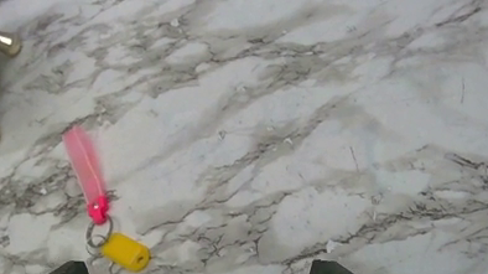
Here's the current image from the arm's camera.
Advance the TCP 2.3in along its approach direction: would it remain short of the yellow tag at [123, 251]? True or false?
True
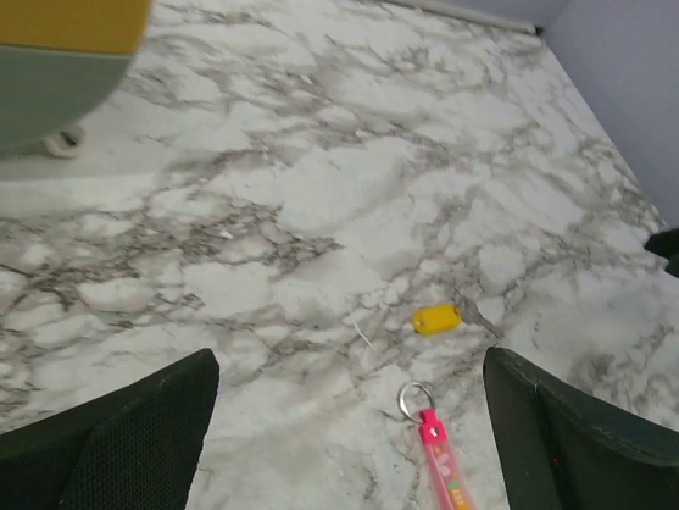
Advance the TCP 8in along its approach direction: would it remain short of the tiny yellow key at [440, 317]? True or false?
False
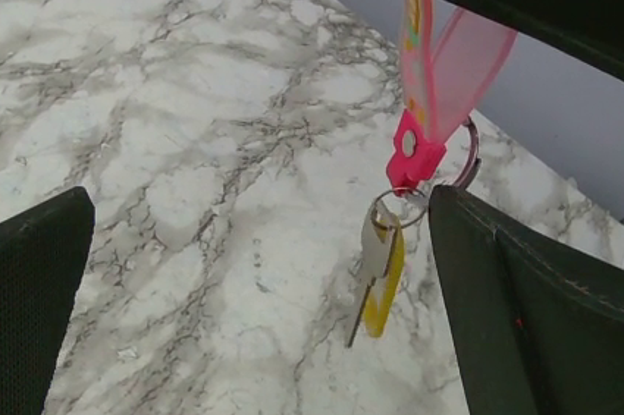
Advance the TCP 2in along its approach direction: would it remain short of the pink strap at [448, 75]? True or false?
False
